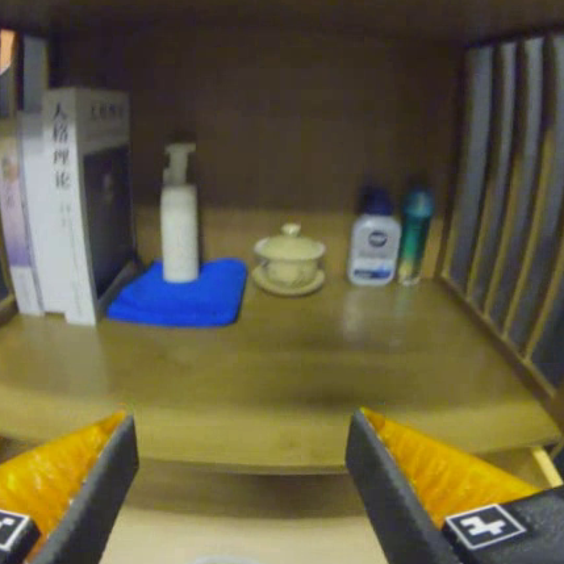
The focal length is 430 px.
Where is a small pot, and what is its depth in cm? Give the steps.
Pixel: (287, 251)
Opposite edges: (256, 248), (318, 265)
Size in pixels = sqrt((318 - 256)^2 + (265 - 248)^2) = 64 px
Real size ≈ 7.5 cm
Depth = focal length * real size / size in pixels = 430 * 7.5 / 64 = 50.4 cm
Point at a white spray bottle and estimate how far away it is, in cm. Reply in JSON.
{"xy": [182, 264], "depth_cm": 51.9}
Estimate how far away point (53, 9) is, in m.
0.314
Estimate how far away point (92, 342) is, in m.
0.399
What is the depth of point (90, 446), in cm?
11.9
